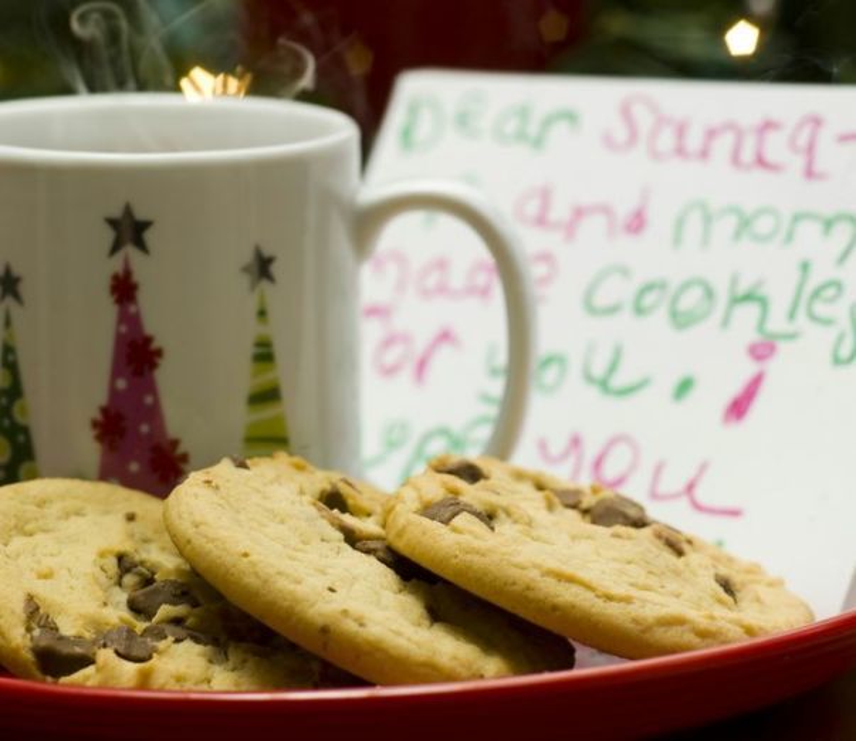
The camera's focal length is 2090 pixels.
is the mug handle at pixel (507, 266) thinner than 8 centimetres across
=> yes
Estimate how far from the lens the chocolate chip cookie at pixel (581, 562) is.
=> roughly 36.0 centimetres
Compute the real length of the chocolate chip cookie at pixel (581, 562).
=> roughly 7.5 centimetres
